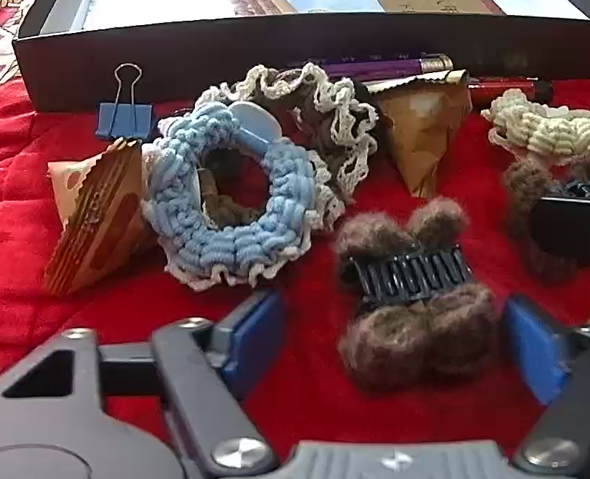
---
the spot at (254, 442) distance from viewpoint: 70 millimeters
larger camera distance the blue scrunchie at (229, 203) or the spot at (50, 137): the spot at (50, 137)
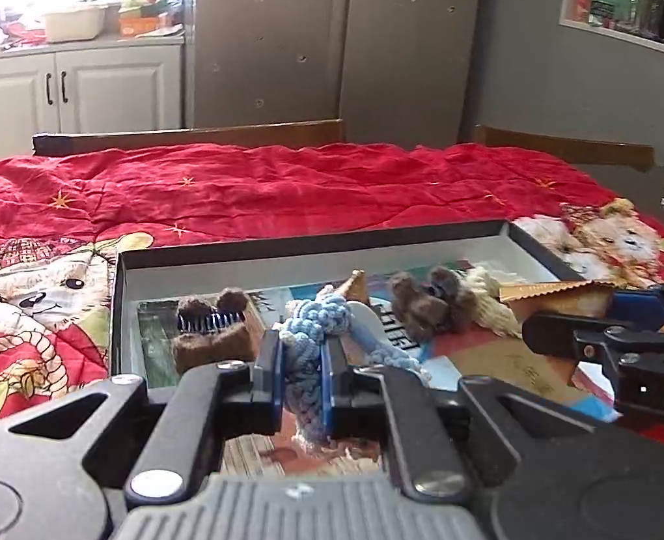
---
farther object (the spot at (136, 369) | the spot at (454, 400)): the spot at (136, 369)
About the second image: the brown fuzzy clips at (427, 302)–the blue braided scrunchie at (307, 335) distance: 156 millimeters
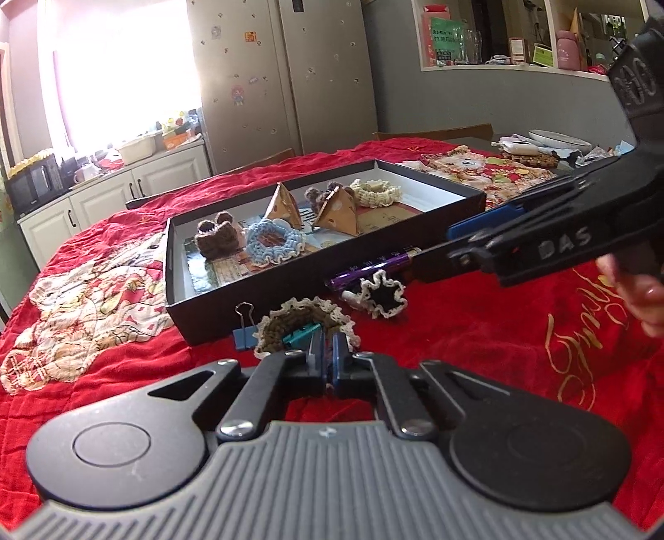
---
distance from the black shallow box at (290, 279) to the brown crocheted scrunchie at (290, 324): 36 millimeters
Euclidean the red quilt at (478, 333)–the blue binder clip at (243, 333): 162 millimeters
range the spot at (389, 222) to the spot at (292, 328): 183 millimeters
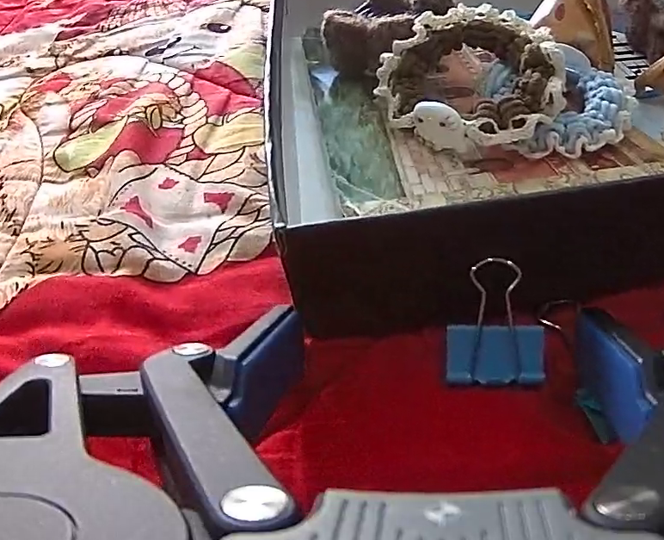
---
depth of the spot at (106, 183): 238 millimeters
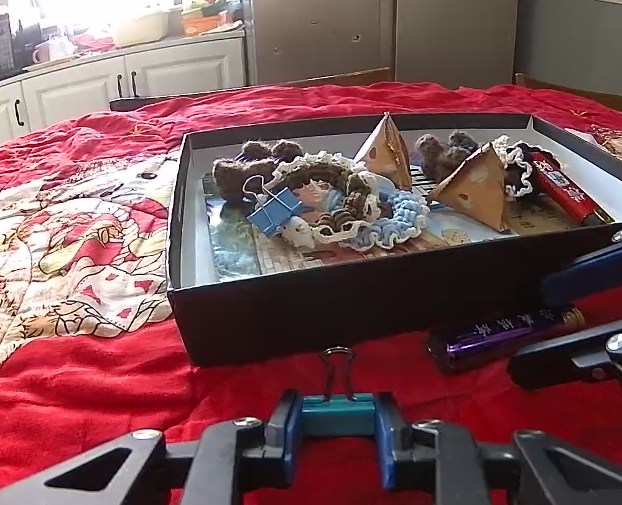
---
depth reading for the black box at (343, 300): 184 millimeters
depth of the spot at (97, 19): 1750 millimeters
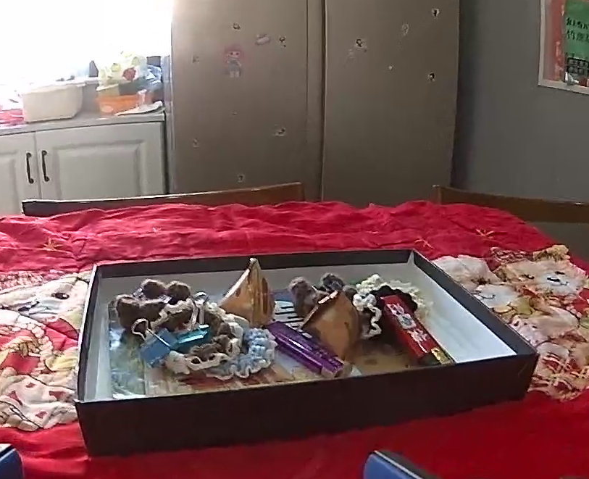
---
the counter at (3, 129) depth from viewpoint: 1677 millimeters
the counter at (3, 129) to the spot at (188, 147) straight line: 731 millimeters
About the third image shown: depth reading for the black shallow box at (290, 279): 227 millimeters
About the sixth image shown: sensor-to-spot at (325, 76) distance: 1568 millimeters
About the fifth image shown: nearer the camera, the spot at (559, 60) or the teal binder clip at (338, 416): the teal binder clip at (338, 416)
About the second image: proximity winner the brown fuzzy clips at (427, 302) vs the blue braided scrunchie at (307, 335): the blue braided scrunchie
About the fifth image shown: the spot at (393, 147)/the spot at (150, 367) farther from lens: the spot at (393, 147)
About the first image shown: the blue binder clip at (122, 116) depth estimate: 223 millimeters
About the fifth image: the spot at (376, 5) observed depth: 1302 millimeters
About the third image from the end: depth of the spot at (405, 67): 245 millimeters
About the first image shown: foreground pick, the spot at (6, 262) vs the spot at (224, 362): the spot at (224, 362)
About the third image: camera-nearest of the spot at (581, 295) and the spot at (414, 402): the spot at (414, 402)
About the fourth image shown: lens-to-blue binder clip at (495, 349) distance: 161 millimeters
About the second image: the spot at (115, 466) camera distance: 72 millimeters
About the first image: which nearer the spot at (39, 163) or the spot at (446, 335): the spot at (446, 335)
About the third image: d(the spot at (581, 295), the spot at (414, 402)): 219 millimeters
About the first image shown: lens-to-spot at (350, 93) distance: 185 millimeters
